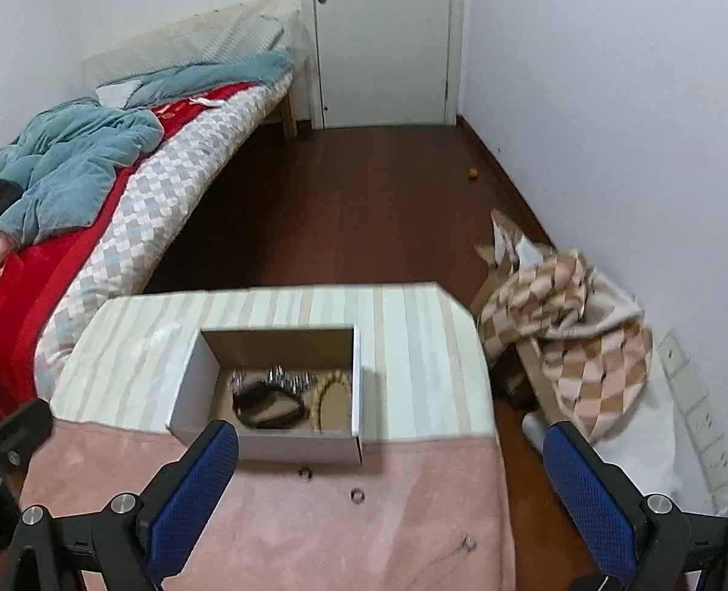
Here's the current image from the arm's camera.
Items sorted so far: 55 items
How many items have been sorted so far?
So far, 55 items have been sorted.

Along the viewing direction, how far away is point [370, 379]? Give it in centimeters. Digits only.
40.8

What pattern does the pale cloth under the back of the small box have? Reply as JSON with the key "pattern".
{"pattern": "striped"}

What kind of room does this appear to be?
A bedroom

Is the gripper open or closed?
The gripper is open.

